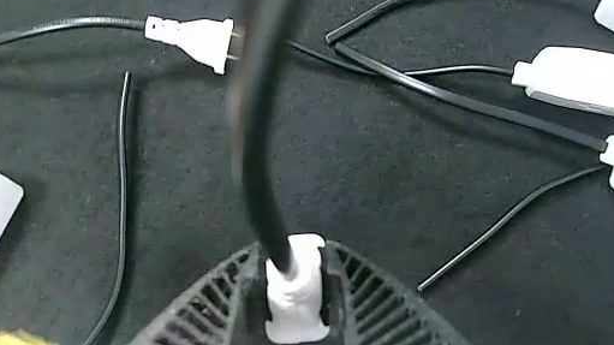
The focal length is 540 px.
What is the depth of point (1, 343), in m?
0.14
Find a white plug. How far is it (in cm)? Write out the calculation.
Position in the image: (293, 311)
Opposite edges: (292, 234), (298, 343)
Apparent size = sqrt((298 - 292)^2 + (343 - 234)^2) = 109 px
Real size: about 2.7 cm
Depth = focal length * real size / apparent size = 540 * 2.7 / 109 = 13.4 cm
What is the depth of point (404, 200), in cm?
23.3
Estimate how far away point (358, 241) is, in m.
0.23
